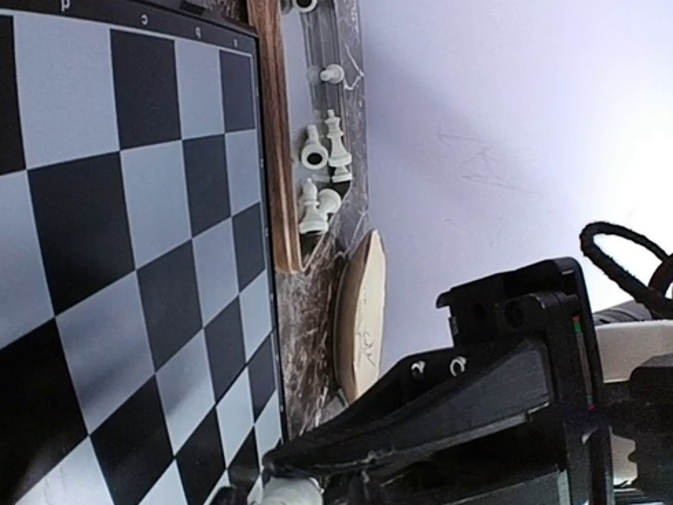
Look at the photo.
| farther target (the surface at [238, 239], the surface at [536, 104]) | The surface at [536, 104]. |
| camera-to-surface at [581, 483] distance | 119 mm. |
| the surface at [154, 306]/the surface at [228, 260] closer to camera | The surface at [154, 306]. |
| camera range to the surface at [400, 103] | 633 mm. |
| distance from camera to the surface at [664, 17] | 527 mm. |
| 3D dist the surface at [536, 104] to the surface at [400, 103] | 196 mm. |
| 3D dist the surface at [228, 260] to the surface at [154, 306] | 50 mm. |
